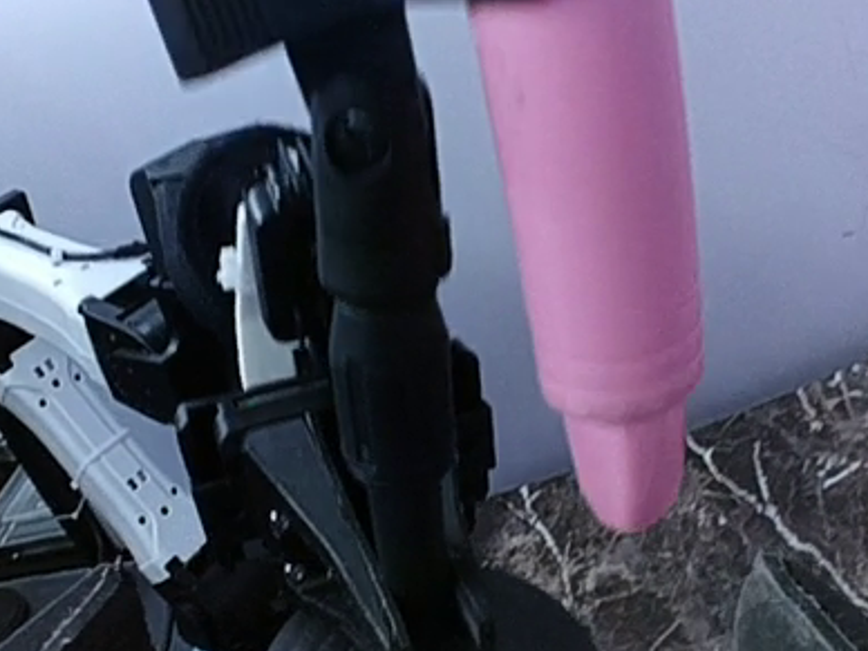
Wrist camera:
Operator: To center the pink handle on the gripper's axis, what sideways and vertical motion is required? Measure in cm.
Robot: right by 1.9 cm / up by 6.3 cm
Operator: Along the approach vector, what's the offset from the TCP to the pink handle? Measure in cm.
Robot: about 4.6 cm
